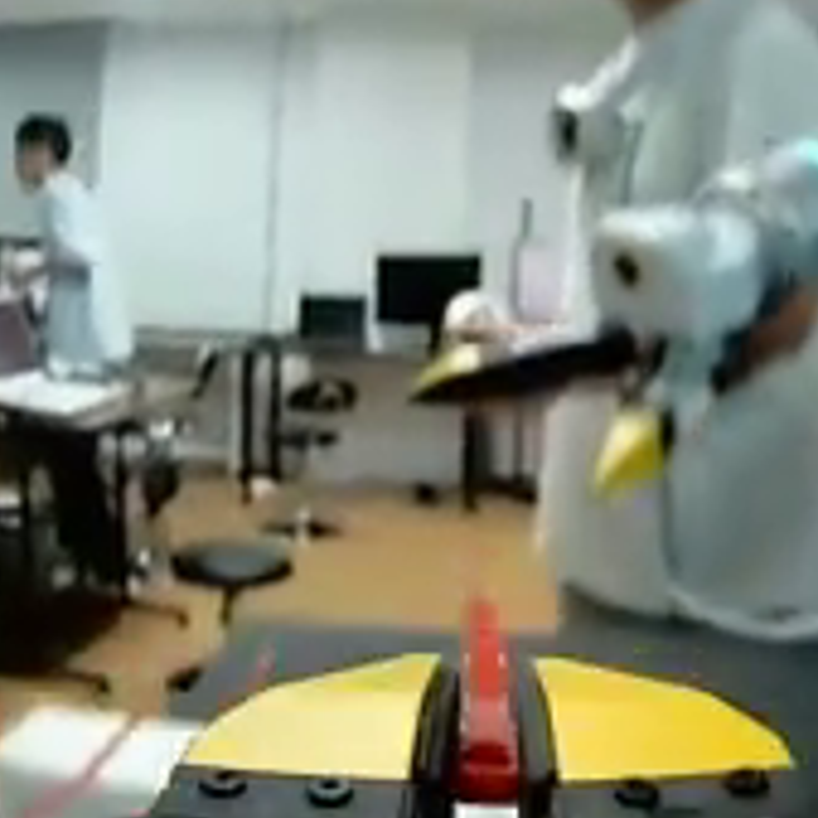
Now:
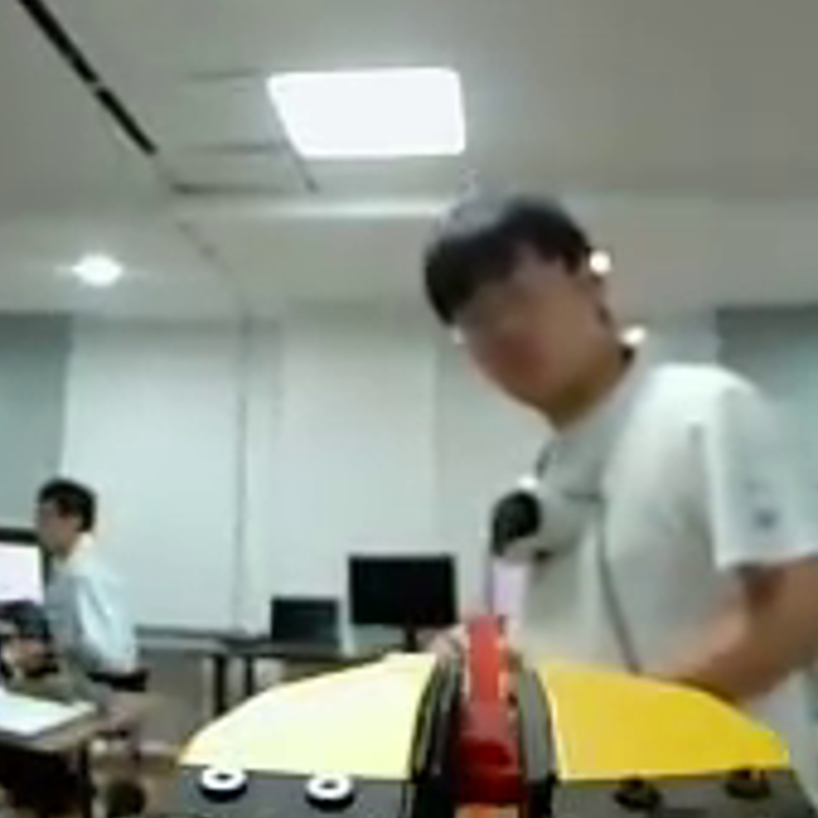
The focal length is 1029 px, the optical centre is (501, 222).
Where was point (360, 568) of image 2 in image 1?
[388, 267]
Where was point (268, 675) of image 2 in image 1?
[296, 370]
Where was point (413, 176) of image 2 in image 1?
out of view
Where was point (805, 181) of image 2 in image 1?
out of view
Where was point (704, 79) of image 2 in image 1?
out of view
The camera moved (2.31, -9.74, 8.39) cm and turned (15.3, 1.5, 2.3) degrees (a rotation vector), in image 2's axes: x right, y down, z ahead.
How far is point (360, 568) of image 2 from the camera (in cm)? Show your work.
In image 1: (388, 267)
Lens distortion: too large to triangulate
Depth by eye ≈ 441.2 cm
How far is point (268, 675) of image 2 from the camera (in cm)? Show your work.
In image 1: (296, 370)
Lens distortion: too large to triangulate
Depth by eye ≈ 426.9 cm
